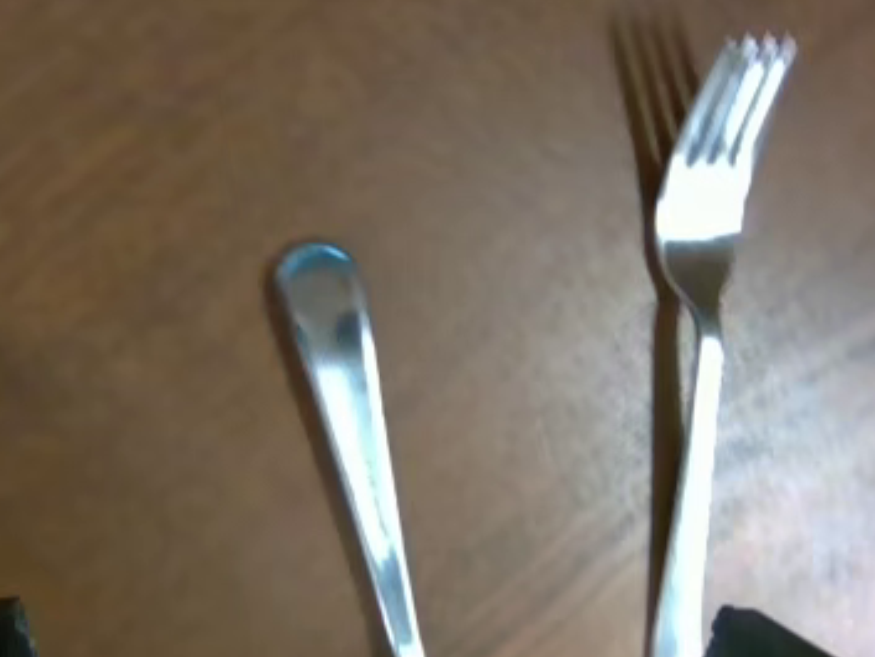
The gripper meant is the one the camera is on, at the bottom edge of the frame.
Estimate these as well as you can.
[request] What's the lateral misalignment of the fork near (700, 216) relative to the jaws?
[reply] 8.7 centimeters right.
[request] How far is the fork near (700, 216) in front of your fingers, counting only the direction they point?
[reply] About 13.8 centimeters.
